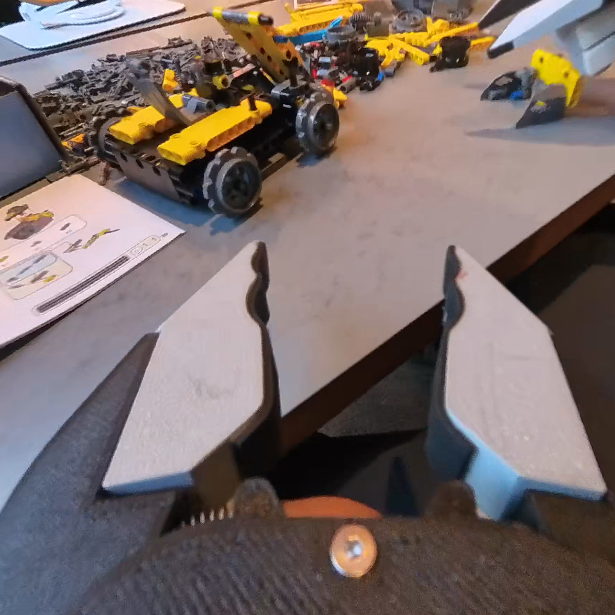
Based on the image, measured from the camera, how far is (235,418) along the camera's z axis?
0.247 feet

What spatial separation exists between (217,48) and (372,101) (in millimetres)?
205

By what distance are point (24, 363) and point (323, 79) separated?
31.7 centimetres

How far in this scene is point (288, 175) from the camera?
26.1 cm

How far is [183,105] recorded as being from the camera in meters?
0.257

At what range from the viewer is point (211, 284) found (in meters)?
0.111

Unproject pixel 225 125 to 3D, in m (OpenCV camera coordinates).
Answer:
(-0.047, -0.112, 0.234)

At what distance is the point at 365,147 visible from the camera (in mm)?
271

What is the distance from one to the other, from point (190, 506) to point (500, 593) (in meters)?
0.047

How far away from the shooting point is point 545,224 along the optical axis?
0.645ft

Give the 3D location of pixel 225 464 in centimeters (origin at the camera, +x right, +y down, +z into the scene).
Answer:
(-1.3, 2.6, 7.0)

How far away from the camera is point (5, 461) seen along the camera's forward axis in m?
0.165

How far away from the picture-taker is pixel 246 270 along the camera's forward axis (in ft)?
0.380

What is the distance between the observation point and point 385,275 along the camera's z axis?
19.2cm

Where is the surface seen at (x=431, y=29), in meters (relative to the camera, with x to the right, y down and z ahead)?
(0.140, -0.313, 0.393)
